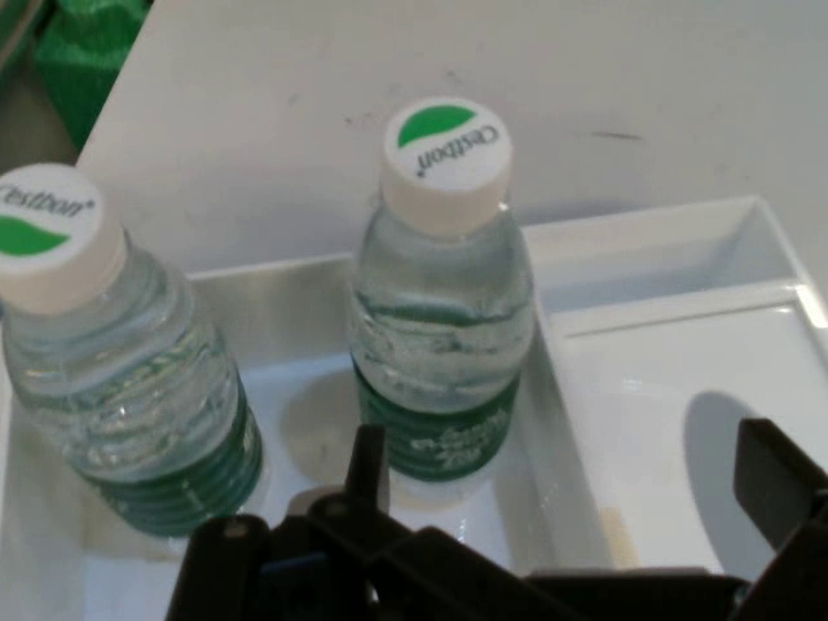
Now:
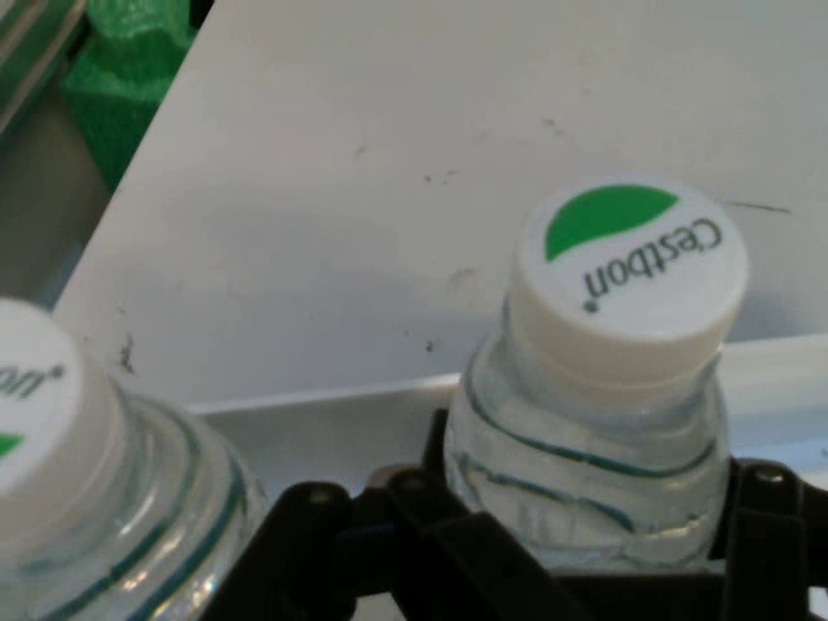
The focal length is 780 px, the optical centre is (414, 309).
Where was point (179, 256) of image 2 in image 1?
[147, 194]
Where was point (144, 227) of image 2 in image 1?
[116, 171]
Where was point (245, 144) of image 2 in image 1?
[196, 100]
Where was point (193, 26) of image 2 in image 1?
[147, 2]
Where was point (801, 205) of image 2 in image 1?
[650, 132]
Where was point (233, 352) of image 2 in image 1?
[196, 267]
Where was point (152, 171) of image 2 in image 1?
[119, 126]
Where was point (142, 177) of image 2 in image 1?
[112, 131]
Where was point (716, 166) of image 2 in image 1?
[584, 104]
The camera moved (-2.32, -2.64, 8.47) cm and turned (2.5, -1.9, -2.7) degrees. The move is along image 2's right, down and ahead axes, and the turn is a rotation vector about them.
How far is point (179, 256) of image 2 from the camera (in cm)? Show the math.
Match in image 1: (147, 194)
Lens distortion: small
With the camera's turn undone = (147, 194) rotated by (-2.5, 1.9, 2.7) degrees = (182, 218)
Parallax in y = 218 - 256 = -38 px
Pixels from centre = 218 - 309 = -91 px
Depth = (focal length × move down - pixels from centre × move ahead) / parallax = (780 × (-2.64) - (-91) × 8.47) / (-38) = (-2059.2 - (-770.77)) / (-38) = -1288.43 / (-38) = 33.9 cm
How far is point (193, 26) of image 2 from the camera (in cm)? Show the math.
Match in image 1: (147, 2)
Lens distortion: small
With the camera's turn undone = (147, 2) rotated by (-2.5, 1.9, 2.7) degrees = (193, 32)
Parallax in y = 32 - 26 = 6 px, too small to triangulate
Estimated depth ≈ 50.8 cm
